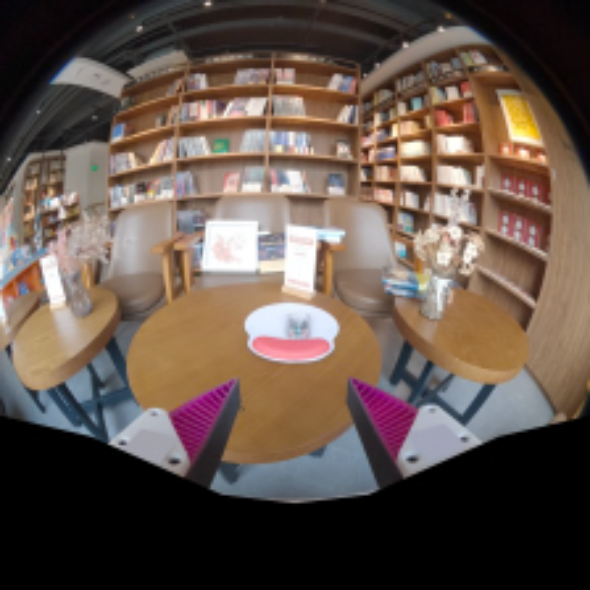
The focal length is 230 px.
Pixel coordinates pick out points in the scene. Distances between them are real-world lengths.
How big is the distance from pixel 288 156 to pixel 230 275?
4.710 ft

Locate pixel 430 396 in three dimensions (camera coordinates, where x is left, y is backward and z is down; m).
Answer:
(-0.608, -0.827, 0.460)

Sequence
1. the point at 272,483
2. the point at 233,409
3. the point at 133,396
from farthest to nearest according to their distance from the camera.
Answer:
1. the point at 133,396
2. the point at 272,483
3. the point at 233,409

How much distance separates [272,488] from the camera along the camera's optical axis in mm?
575

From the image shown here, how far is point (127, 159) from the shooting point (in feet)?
4.99

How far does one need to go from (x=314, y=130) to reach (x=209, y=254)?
182.8 cm

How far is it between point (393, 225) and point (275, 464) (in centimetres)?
351.3

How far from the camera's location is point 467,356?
46.5 cm

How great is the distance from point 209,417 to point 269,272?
112.1cm

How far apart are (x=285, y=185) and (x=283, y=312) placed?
1.71 metres

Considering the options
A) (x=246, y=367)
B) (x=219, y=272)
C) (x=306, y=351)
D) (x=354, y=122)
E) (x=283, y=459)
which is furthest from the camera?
(x=354, y=122)

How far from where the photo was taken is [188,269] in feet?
3.44

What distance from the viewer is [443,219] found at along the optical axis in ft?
7.45

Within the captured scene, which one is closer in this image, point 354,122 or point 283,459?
point 283,459

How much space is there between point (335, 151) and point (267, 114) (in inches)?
33.01

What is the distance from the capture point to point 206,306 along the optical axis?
0.65m

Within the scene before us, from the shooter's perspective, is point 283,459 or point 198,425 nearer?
point 198,425

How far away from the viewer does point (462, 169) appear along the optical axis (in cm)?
160.7

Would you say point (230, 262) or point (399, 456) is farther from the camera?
point (230, 262)

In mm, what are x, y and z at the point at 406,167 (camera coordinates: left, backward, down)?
(-1554, -2571, -1764)

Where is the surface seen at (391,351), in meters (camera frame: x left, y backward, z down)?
(-0.614, -1.356, 0.368)

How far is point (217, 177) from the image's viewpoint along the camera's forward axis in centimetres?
206.7

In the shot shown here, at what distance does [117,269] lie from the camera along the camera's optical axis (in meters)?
1.11
